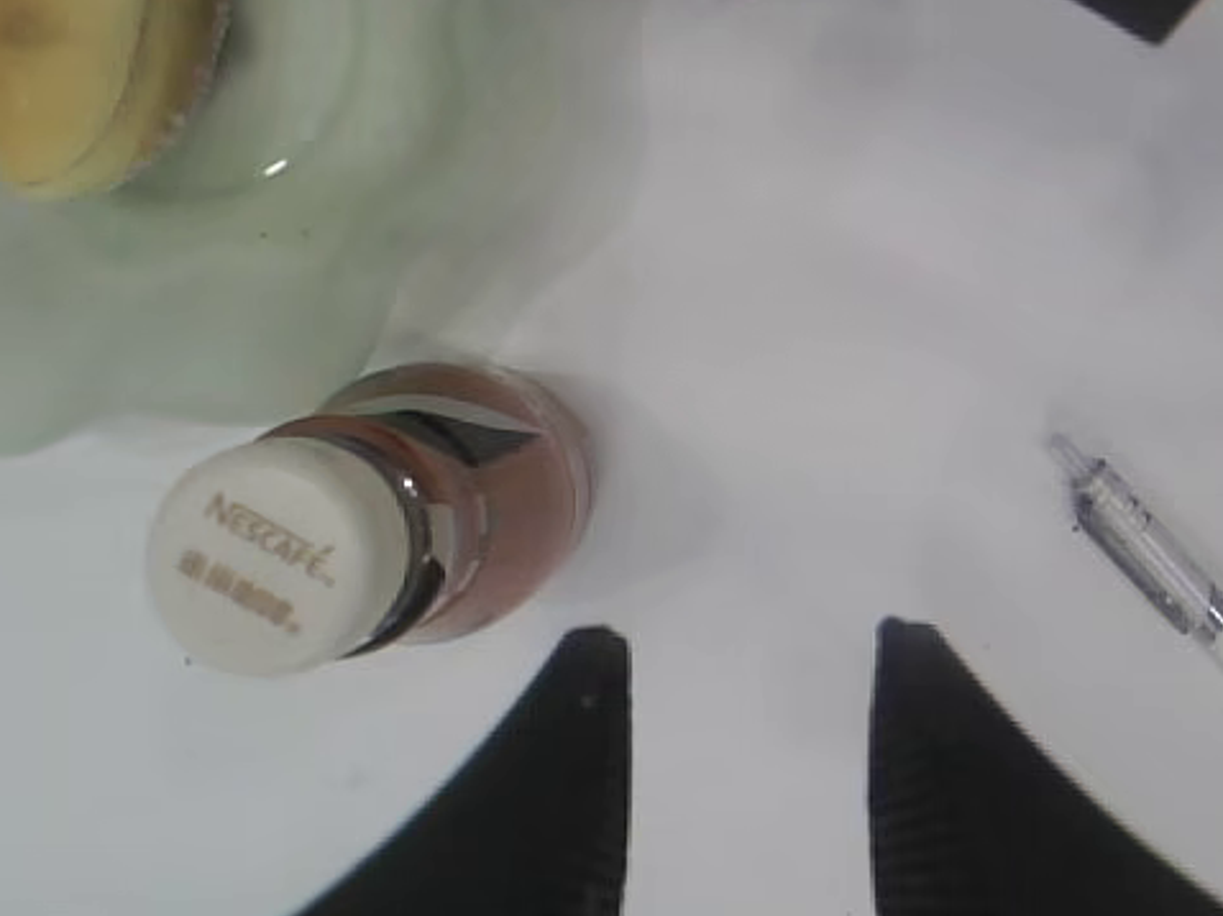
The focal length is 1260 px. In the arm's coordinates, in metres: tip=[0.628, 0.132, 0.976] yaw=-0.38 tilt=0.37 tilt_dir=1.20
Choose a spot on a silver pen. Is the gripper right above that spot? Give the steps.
Silver pen: at (1114, 518)
Spot straight below the gripper: (739, 512)
Gap right in the picture: about 0.097 m
Gap up in the picture: about 0.000 m
Picture right, in the arm's axes = (cos(yaw), sin(yaw)) = (cos(-0.38), sin(-0.38)) = (0.929, -0.371)
Picture up, in the arm's axes = (-sin(yaw), cos(yaw)) = (0.371, 0.929)
Move = gap right * picture right + gap up * picture up = 0.097 * (0.929, -0.371) + 0.000 * (0.371, 0.929) = (0.090, -0.036) m
New position = tip + move = (0.628, 0.132) + (0.090, -0.036) = (0.718, 0.096) m
Distance to move = sqrt(0.090^2 + (-0.036)^2) = 0.097 m
Lined up (within 0.02 m)? 0.097 >= 0.02, so no
